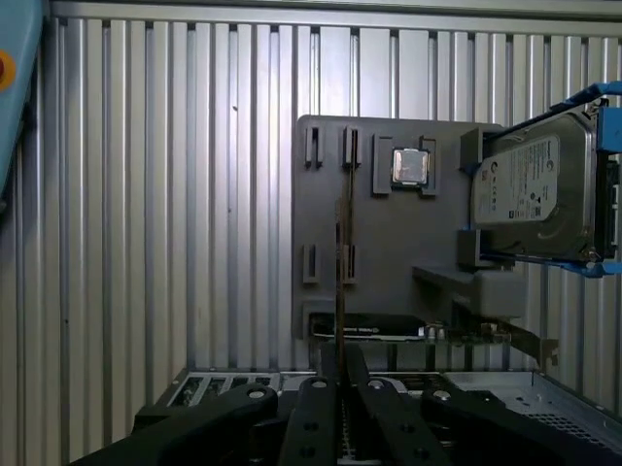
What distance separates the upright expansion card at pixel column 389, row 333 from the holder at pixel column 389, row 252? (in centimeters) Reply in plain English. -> The 3D distance between the upright expansion card at pixel column 389, row 333 and the holder at pixel column 389, row 252 comes to 9.4 centimeters.
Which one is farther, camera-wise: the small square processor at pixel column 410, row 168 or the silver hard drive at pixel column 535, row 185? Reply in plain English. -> Checking the small square processor at pixel column 410, row 168 against the silver hard drive at pixel column 535, row 185, the farther from the camera turns out to be the small square processor.
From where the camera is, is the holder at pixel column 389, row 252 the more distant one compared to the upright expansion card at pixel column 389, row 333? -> yes
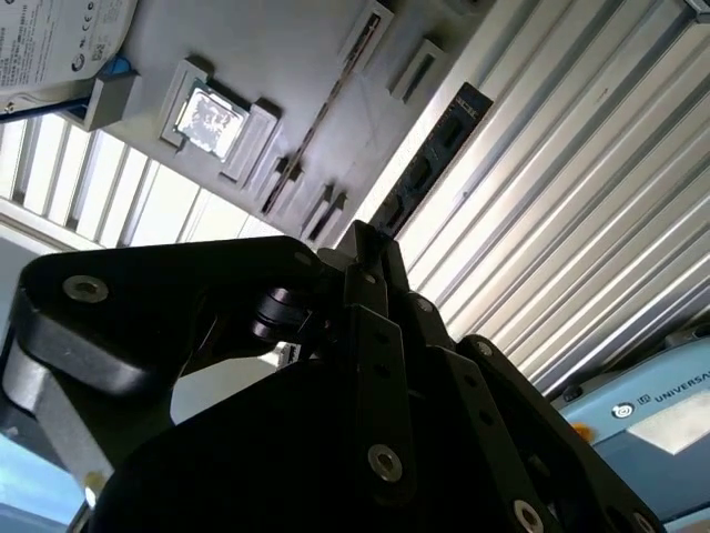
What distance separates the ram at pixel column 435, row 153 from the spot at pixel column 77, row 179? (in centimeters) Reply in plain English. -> The 3D distance between the ram at pixel column 435, row 153 and the spot at pixel column 77, row 179 comes to 28.8 centimeters.
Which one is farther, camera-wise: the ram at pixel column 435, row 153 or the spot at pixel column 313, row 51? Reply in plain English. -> Checking the ram at pixel column 435, row 153 against the spot at pixel column 313, row 51, the farther from the camera turns out to be the spot at pixel column 313, row 51.
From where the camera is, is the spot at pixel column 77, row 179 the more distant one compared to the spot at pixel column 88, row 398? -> yes
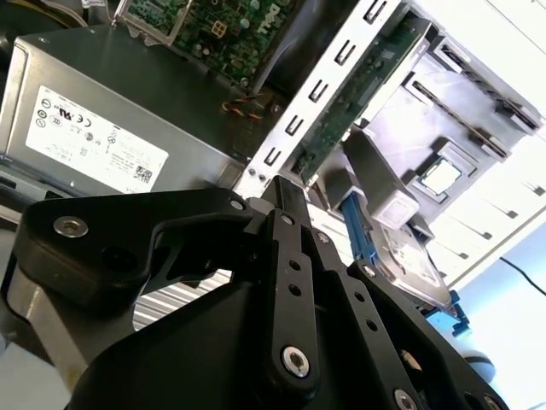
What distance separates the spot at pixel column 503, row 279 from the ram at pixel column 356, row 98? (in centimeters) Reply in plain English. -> The 3D distance between the spot at pixel column 503, row 279 and the ram at pixel column 356, row 98 comes to 172.7 centimeters.
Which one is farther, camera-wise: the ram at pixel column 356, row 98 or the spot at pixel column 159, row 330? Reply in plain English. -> Checking the ram at pixel column 356, row 98 against the spot at pixel column 159, row 330, the farther from the camera turns out to be the ram at pixel column 356, row 98.
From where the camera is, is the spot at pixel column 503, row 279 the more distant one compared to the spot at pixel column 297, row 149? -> yes
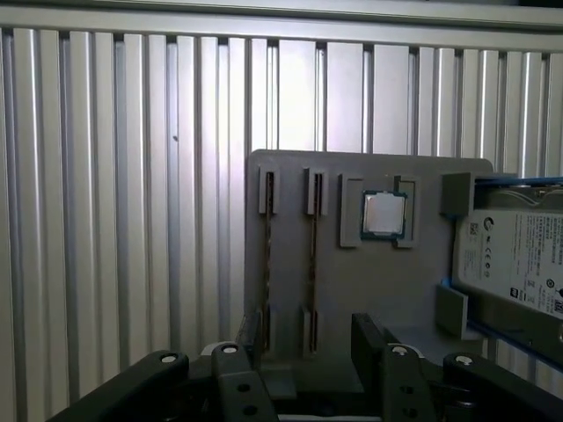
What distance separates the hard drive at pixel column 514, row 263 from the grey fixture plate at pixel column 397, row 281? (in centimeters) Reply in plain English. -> The 3D distance between the hard drive at pixel column 514, row 263 and the grey fixture plate at pixel column 397, row 281 comes to 8.9 centimeters.
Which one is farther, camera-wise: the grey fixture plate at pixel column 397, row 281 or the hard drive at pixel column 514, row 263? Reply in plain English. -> Checking the grey fixture plate at pixel column 397, row 281 against the hard drive at pixel column 514, row 263, the farther from the camera turns out to be the grey fixture plate.
